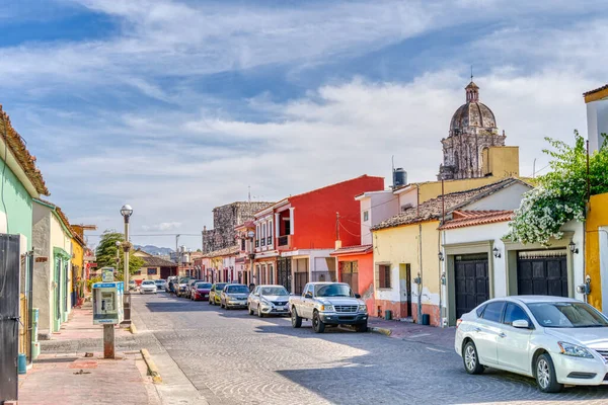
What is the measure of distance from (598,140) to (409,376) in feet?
37.5

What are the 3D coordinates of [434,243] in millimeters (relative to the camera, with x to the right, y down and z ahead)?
(4426, 1395, 24859)

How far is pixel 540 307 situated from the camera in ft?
41.2

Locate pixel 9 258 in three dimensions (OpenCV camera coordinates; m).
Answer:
(-3.68, 0.70, 9.13)

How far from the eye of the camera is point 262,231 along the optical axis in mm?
53719

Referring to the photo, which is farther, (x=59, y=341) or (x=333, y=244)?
(x=333, y=244)

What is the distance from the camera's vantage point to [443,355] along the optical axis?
17.0 metres

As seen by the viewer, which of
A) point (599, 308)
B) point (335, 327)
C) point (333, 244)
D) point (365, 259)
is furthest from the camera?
point (333, 244)

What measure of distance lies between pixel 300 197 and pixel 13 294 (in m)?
35.9

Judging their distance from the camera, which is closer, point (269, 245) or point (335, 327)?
point (335, 327)

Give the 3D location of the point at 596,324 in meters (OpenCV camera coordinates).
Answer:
(4.94, 2.06, 12.35)

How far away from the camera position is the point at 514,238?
61.8ft

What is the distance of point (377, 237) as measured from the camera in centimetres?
3025

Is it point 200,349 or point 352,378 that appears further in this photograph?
point 200,349

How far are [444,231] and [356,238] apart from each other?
20760 mm

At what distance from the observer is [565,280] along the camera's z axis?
18.0 m

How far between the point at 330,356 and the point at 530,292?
250 inches

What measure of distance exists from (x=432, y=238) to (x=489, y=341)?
1214 centimetres

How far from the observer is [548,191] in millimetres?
17219

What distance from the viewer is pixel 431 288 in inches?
982

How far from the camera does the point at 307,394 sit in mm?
11906

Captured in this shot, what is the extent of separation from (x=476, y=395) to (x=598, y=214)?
684 cm

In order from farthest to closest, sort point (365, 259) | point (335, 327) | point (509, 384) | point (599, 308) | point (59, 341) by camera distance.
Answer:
point (365, 259), point (335, 327), point (59, 341), point (599, 308), point (509, 384)
